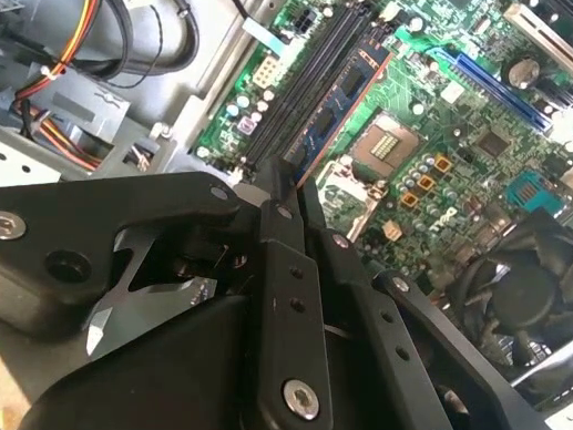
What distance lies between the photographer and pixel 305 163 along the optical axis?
0.15 m

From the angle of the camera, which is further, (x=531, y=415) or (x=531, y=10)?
(x=531, y=10)

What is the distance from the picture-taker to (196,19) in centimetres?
29.3

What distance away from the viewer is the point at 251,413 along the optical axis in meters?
0.06

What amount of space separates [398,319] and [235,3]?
9.66 inches

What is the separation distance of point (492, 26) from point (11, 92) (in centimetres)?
31.5

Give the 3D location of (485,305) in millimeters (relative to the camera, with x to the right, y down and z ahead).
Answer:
(135, 61, 304)

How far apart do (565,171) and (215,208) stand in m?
0.31

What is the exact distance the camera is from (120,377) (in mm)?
61

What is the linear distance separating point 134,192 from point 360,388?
0.06 m

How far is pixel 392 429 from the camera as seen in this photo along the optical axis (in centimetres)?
6.8

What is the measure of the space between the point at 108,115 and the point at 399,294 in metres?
0.23

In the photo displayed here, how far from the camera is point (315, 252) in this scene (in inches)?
4.66

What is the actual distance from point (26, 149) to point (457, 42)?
26.7 centimetres

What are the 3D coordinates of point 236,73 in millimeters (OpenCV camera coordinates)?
(-35, -100, 304)

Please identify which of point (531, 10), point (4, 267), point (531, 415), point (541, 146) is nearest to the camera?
point (4, 267)

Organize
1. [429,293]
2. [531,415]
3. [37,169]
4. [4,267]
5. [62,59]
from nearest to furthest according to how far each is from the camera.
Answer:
[4,267], [531,415], [37,169], [62,59], [429,293]

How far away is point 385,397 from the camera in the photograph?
7.3cm

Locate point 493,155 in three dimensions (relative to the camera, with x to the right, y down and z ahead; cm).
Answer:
(15.7, -4.5, 33.5)

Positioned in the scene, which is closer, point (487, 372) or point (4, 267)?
point (4, 267)

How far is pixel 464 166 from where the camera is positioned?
34.2 cm

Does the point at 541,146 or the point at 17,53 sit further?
the point at 541,146

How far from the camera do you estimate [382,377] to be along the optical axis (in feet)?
0.25
